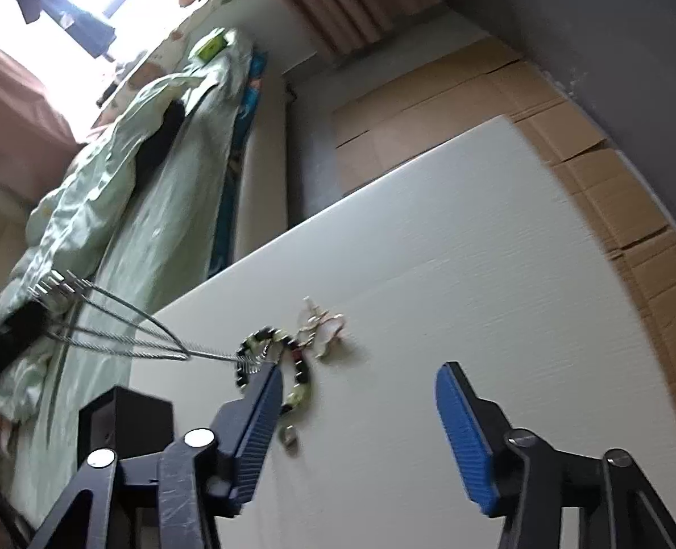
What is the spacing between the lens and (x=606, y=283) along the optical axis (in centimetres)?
12.6

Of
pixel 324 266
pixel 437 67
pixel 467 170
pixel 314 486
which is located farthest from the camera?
pixel 437 67

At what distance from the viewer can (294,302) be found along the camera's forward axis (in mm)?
239

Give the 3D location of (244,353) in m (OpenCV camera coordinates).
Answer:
(-0.067, 0.056, 0.240)

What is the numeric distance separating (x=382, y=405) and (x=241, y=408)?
102 millimetres

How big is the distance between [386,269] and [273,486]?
15.0 centimetres

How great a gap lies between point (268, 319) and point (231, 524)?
151mm

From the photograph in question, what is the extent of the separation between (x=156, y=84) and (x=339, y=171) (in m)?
0.577

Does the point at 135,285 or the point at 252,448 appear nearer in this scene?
the point at 252,448

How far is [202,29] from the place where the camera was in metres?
1.190

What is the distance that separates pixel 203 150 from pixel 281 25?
1.026m

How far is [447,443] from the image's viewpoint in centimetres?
14.2

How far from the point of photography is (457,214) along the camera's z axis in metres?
0.193

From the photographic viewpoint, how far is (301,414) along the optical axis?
0.196m

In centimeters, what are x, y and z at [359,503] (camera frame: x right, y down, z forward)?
(0.9, 11.6, 15.0)

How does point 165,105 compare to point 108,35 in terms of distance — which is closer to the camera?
point 165,105

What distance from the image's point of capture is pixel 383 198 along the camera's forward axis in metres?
0.233

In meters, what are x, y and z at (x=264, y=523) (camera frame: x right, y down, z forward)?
(-0.047, 0.152, 0.172)

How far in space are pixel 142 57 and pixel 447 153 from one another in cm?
205.3

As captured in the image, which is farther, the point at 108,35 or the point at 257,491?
the point at 108,35

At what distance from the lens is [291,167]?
3.829ft

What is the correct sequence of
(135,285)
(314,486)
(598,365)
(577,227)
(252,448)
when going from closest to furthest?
1. (252,448)
2. (598,365)
3. (577,227)
4. (314,486)
5. (135,285)

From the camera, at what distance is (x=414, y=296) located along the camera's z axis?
18.7 cm
